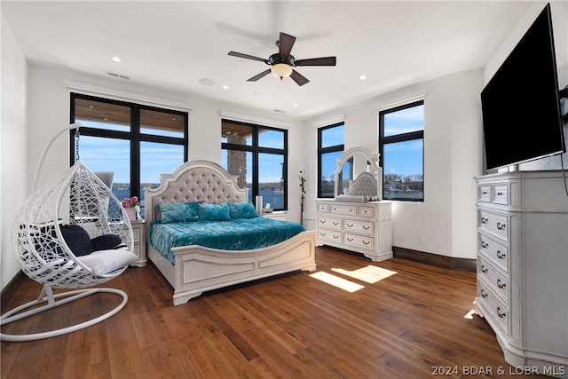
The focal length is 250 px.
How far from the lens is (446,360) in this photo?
1742 millimetres

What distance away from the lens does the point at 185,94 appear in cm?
473

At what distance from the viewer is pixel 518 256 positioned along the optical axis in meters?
1.67

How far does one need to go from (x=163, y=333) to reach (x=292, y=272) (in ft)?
6.20

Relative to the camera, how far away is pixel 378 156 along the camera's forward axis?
186 inches

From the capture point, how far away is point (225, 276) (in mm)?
2941

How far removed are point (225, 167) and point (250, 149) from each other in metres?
0.74

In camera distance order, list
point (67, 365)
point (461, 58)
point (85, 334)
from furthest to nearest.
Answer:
point (461, 58)
point (85, 334)
point (67, 365)

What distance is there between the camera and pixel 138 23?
2.67 m

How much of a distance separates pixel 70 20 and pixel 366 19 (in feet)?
9.97

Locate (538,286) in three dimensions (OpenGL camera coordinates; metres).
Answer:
(1.62, -0.62, -1.61)

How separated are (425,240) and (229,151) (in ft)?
13.4

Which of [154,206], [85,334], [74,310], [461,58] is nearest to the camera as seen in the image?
[85,334]

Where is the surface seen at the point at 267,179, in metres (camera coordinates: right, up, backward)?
(-0.39, 0.23, -6.04)

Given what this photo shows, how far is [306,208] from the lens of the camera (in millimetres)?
6426

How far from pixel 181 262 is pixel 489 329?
9.43ft

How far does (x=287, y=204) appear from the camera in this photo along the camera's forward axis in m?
6.29

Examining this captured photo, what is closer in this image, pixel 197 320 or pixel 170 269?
pixel 197 320

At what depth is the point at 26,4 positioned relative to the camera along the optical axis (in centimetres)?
239

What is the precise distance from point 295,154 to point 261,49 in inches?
133

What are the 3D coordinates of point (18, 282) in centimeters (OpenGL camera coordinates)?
(-317, -111, -303)

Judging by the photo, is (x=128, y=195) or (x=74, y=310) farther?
(x=128, y=195)

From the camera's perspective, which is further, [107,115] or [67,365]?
[107,115]
